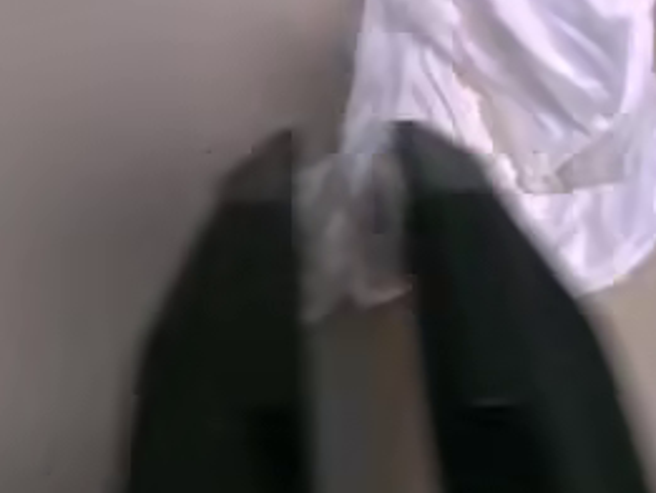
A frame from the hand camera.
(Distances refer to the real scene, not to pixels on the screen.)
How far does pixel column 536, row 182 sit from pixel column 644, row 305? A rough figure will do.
roughly 3 cm
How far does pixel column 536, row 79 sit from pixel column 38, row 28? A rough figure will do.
roughly 9 cm
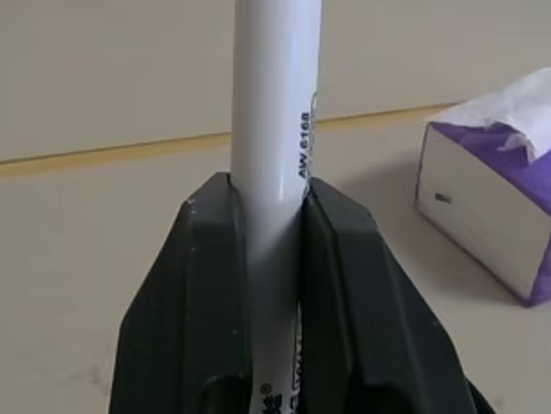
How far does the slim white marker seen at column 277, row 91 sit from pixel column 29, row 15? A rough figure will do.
roughly 63 cm
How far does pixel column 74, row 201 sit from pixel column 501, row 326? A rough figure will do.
roughly 26 cm
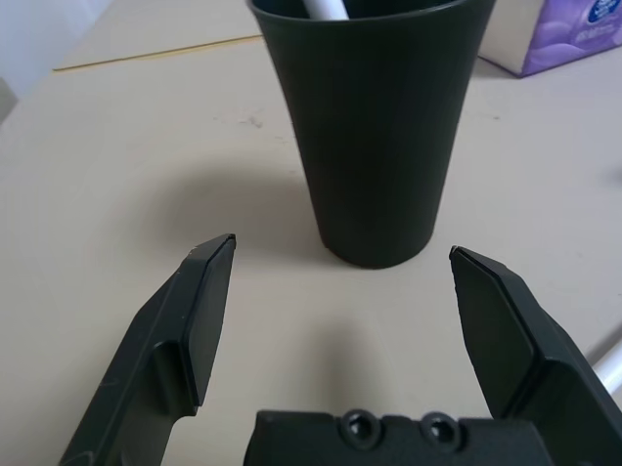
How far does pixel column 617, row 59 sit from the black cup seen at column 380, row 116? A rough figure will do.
roughly 31 cm
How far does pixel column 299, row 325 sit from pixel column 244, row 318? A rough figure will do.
roughly 3 cm
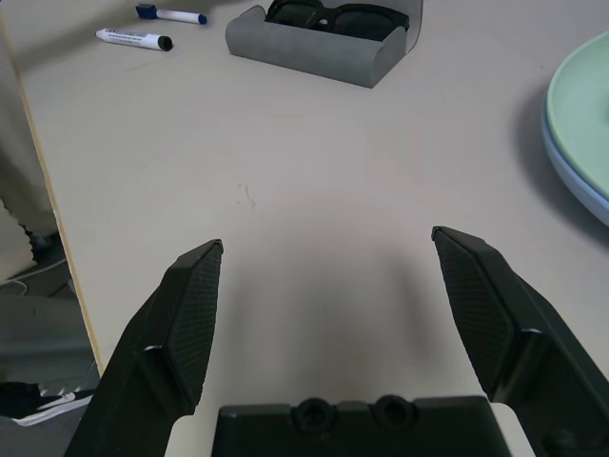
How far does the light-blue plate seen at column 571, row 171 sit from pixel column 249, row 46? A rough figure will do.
roughly 28 cm
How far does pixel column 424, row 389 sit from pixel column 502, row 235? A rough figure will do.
roughly 10 cm
